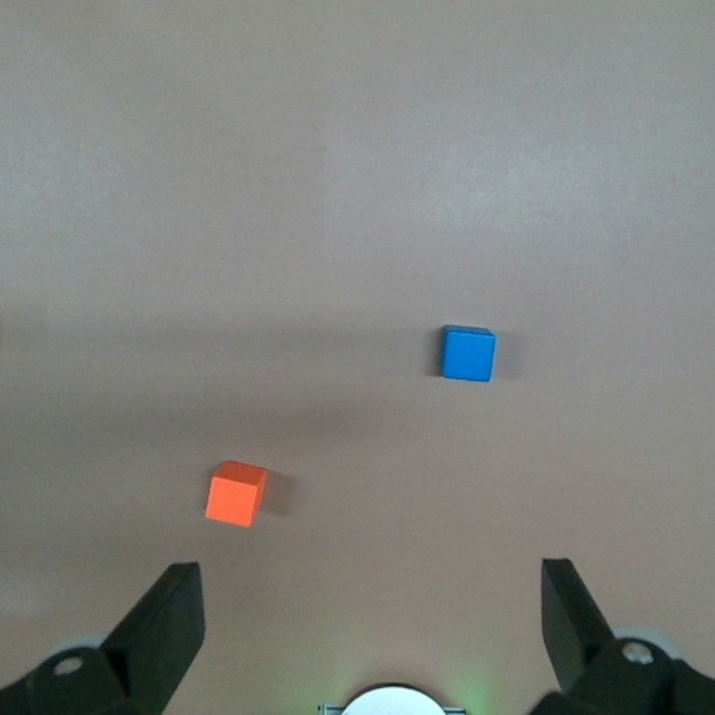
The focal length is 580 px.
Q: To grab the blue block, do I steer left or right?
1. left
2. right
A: 2. right
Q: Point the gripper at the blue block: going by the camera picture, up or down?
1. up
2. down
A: 1. up
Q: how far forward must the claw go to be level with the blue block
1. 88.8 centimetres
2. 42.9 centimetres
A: 2. 42.9 centimetres
